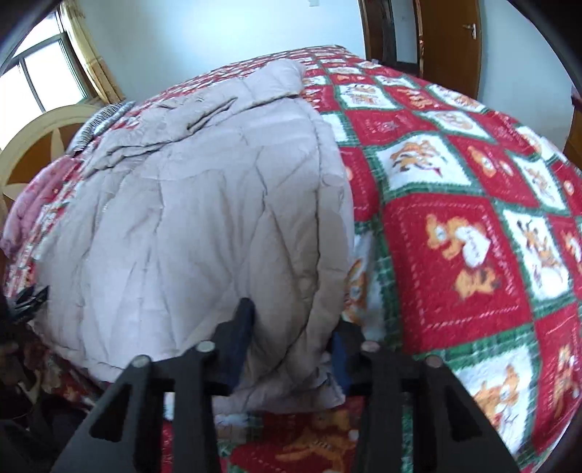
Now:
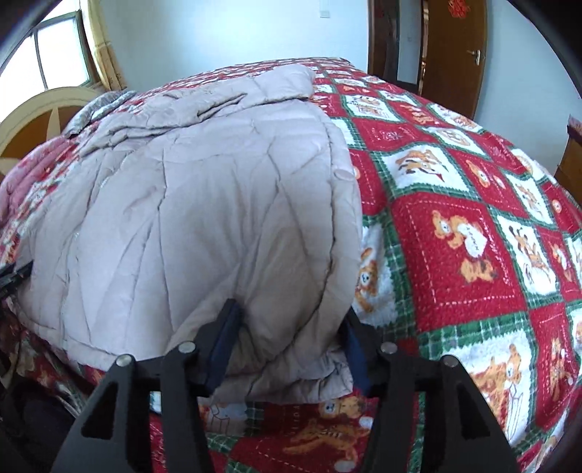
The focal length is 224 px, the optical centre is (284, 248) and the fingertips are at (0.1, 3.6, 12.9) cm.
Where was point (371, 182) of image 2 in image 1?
[364, 183]
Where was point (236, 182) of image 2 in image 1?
[226, 198]
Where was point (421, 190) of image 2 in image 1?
[415, 191]
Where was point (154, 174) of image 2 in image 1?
[150, 195]
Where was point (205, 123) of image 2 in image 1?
[196, 135]
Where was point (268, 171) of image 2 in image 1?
[255, 185]
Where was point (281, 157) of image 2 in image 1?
[268, 167]
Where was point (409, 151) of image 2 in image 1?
[405, 144]
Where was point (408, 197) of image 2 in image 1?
[400, 201]
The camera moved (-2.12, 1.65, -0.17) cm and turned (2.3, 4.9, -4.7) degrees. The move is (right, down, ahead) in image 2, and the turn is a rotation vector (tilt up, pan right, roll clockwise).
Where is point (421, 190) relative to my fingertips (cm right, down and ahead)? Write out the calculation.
Same point in image 1: (415, 191)
Lens distortion: too large to triangulate
Estimated depth: about 13.7 cm
Right of the camera: about 10.0 cm
Down from the camera: about -4.3 cm
Offset = (right, down, depth) - fingertips = (10.0, -4.3, 13.7) - (0.1, 3.6, 12.9) = (9.9, -7.9, 0.8) cm
Between the fingers? no
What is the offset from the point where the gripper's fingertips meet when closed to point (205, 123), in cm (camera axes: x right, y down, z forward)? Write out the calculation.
Same point in image 1: (196, 135)
Lens distortion: noticeable, but triangulation still works here
With the camera's turn undone = (196, 135) rotated by (-2.3, -4.9, 4.7) degrees = (185, 135)
Shift in x = 185 - 205 = -20 px
Pixels from centre = 185 - 284 = -99 px
Depth = (focal length * move right - pixels from centre * move ahead) / shift = (224 * (-2.12) - (-99) * (-0.17)) / (-20) = (-474.88 - 16.83) / (-20) = -491.71 / (-20) = 24.6 cm
Right of the camera: about -10.3 cm
Down from the camera: about -16.3 cm
Offset = (right, down, depth) - fingertips = (-10.3, -16.3, 24.6) - (0.1, 3.6, 12.9) = (-10.4, -19.9, 11.7) cm
Between the fingers? no
